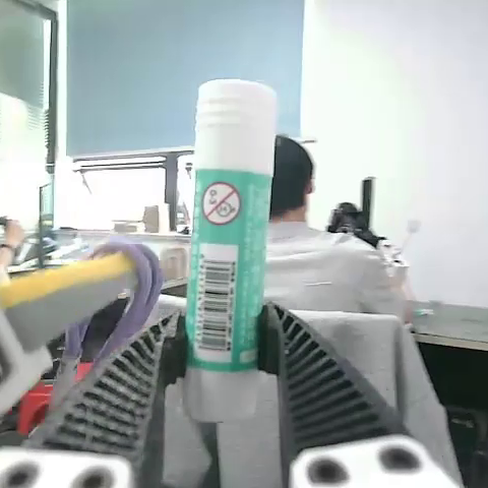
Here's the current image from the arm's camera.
Determine the length of the glue stick. Tell me briefly.

9.3 cm or so.

To grasp the glue stick, what opening width is needed? Answer in a sentence.

I'd estimate 2.1 cm.

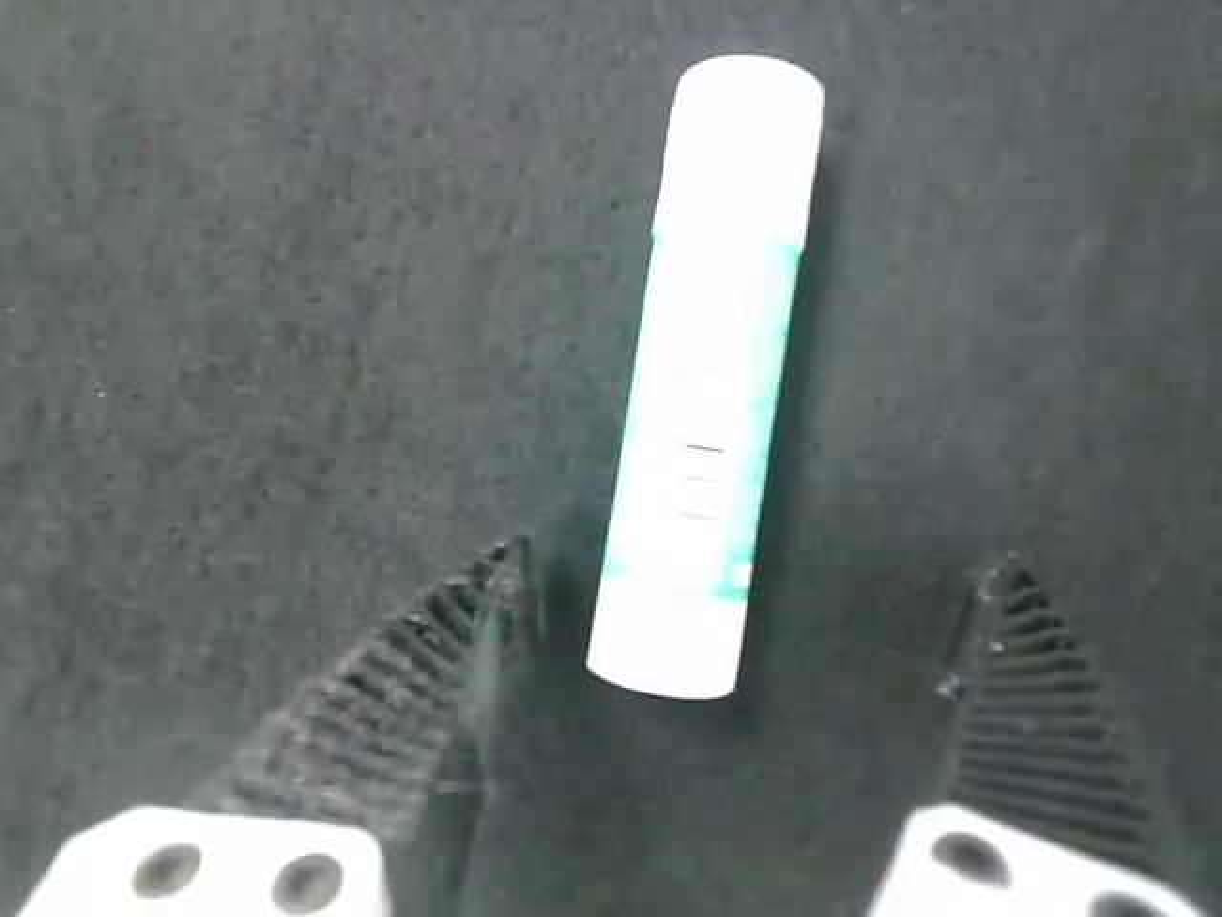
Determine the length of the white-green glue stick. Tell me briefly.

10.1 cm or so.

To grasp the white-green glue stick, what opening width is needed? Answer in a sentence.

I'd estimate 2.4 cm.

